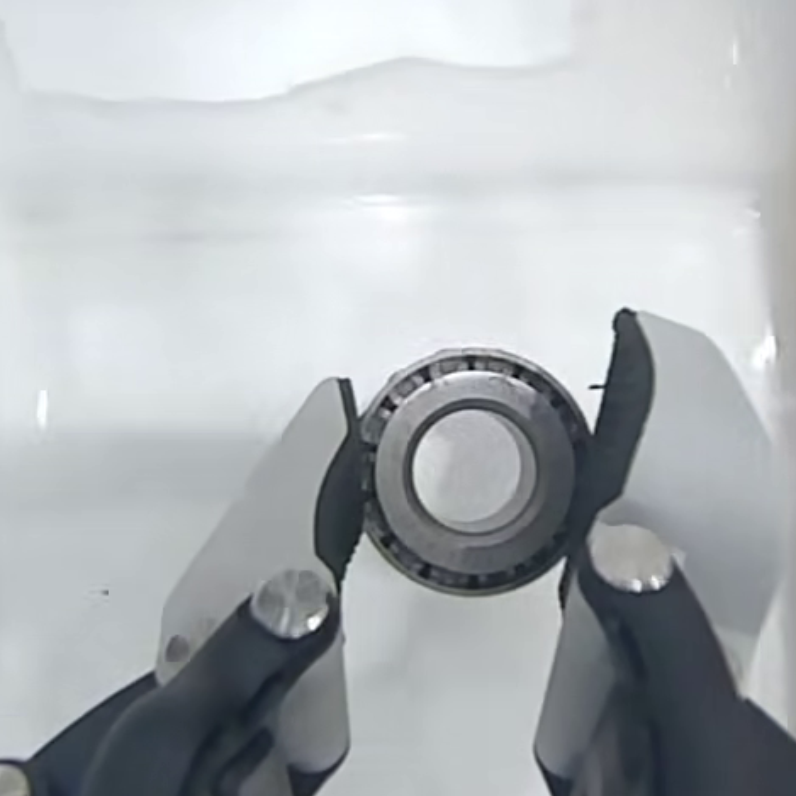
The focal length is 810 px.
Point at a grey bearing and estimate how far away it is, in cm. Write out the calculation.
Location: (472, 438)
Edges: (476, 350), (476, 594)
Size in the image = 594 - 350 = 244 px
True size ~ 3.7 cm
Distance = focal length * true size / size in the image = 810 * 3.7 / 244 = 12.3 cm
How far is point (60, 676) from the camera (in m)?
0.15
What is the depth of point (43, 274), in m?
0.15
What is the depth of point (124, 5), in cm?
16.1
